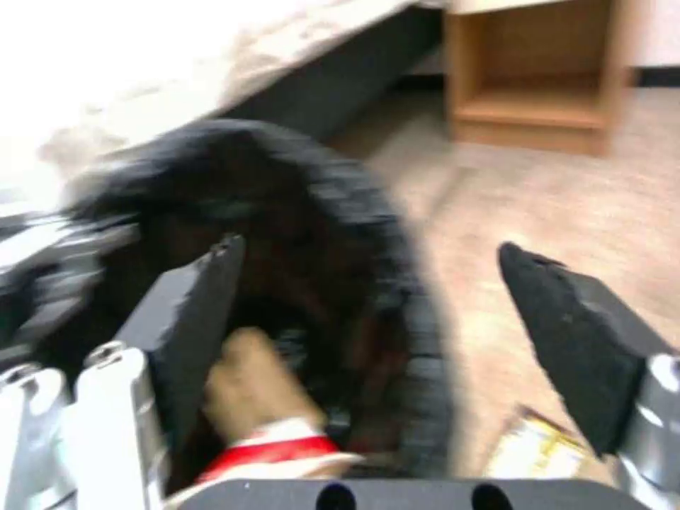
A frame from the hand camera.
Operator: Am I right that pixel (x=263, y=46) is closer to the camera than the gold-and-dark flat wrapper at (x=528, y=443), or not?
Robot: No
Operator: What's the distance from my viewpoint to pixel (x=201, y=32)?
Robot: 0.514 m
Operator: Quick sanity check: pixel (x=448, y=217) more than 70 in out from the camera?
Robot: No
